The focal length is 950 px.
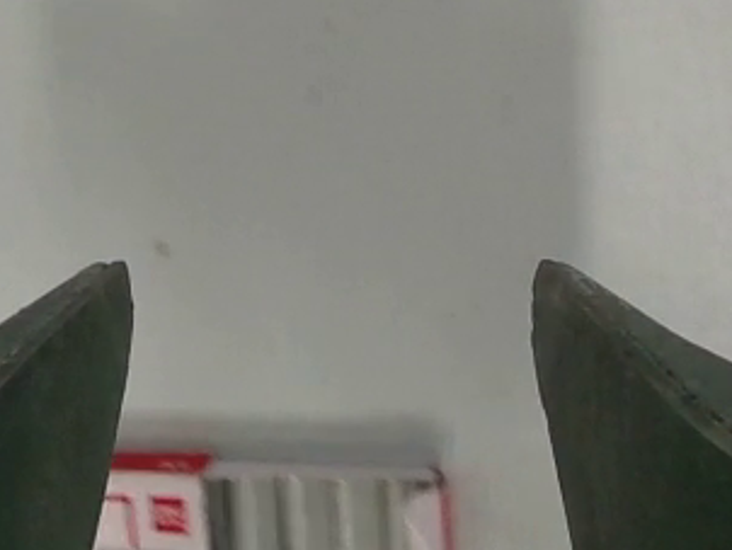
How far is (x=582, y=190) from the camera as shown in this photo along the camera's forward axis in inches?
8.42

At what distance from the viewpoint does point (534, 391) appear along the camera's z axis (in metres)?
0.228

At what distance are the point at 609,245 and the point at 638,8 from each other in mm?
53

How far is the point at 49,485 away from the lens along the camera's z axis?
0.358 feet

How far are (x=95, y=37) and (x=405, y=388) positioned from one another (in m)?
0.117

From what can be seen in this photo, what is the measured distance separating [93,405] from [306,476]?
0.123 metres

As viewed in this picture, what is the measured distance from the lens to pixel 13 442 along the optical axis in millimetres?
97

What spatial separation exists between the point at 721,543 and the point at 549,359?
60mm

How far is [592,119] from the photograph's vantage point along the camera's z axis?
8.25 inches

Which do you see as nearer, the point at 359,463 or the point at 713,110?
the point at 713,110

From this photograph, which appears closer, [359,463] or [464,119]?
[464,119]

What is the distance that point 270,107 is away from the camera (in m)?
0.227

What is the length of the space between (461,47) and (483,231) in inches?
1.68

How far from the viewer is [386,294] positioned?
9.10 inches

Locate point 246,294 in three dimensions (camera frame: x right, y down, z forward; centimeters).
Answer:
(-3.0, 0.4, 24.0)

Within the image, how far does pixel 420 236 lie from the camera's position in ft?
0.740

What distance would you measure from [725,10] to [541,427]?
10.3 centimetres

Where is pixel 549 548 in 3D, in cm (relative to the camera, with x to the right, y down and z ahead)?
(4.4, 6.5, 23.7)

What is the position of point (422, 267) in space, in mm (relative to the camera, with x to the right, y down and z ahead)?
(13, -2, 227)

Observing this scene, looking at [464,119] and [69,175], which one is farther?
[69,175]

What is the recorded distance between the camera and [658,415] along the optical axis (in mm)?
94
